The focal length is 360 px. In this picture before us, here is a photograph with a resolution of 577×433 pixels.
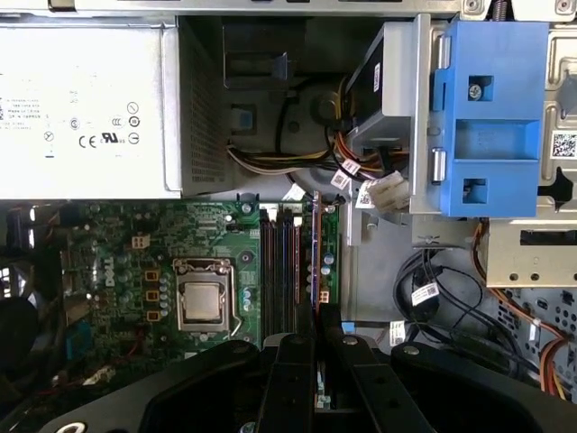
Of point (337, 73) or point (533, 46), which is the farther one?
point (337, 73)

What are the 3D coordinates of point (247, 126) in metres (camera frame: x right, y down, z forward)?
(-0.036, -0.081, 0.310)

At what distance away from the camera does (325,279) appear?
1.034 feet

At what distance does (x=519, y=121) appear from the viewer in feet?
0.498

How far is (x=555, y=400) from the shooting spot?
0.081 metres

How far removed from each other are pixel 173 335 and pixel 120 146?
0.212 metres

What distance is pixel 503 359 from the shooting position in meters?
0.282

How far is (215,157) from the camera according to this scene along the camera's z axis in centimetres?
24.1

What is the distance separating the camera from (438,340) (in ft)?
1.047

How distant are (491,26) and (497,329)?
261 mm

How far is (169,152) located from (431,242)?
0.654ft

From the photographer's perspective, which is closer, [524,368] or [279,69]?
[279,69]

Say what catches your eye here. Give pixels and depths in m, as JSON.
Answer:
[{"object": "DIMM slot bank", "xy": [288, 262], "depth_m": 0.305}]

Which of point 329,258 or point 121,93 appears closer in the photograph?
point 121,93

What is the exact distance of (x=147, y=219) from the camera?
310 millimetres

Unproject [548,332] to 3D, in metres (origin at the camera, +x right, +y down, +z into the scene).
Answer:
(0.194, 0.084, 0.263)

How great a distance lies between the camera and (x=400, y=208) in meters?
0.189

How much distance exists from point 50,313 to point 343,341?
23.5cm
